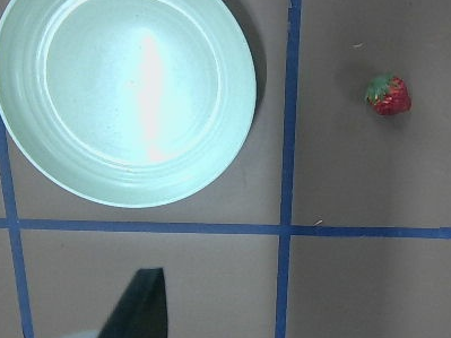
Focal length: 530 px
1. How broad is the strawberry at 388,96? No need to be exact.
0.03 metres
